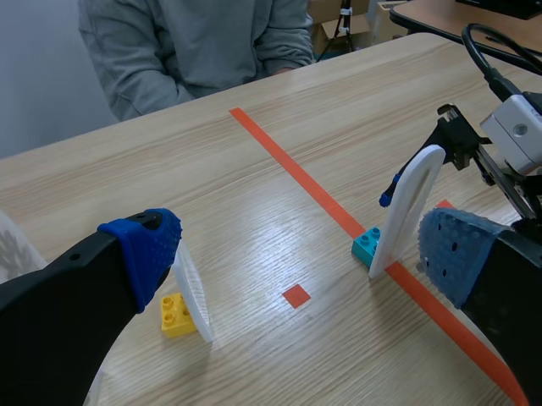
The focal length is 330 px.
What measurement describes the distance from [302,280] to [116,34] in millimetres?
609

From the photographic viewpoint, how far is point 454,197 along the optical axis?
15.97 inches

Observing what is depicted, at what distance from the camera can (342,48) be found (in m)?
2.001

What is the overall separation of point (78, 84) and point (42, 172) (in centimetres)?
76.0

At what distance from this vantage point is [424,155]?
0.730 feet

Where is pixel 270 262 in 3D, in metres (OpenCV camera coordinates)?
(-0.003, 0.054, 0.345)

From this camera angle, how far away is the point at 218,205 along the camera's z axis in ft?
1.309

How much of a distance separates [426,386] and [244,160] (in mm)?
325

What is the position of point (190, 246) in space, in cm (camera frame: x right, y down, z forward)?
(-8.9, 3.9, 35.9)

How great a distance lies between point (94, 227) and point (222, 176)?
16.1cm

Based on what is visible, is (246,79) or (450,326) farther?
(246,79)

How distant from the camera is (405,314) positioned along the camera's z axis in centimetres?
30.6

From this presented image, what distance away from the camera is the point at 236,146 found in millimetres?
473

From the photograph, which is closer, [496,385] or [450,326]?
[496,385]

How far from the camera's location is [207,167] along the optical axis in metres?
0.444

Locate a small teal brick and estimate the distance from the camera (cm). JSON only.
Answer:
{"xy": [368, 245], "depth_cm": 33.4}

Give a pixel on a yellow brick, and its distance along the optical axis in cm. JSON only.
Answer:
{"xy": [179, 315], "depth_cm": 28.8}

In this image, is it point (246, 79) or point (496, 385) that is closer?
point (496, 385)

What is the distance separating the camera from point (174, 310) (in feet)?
0.956
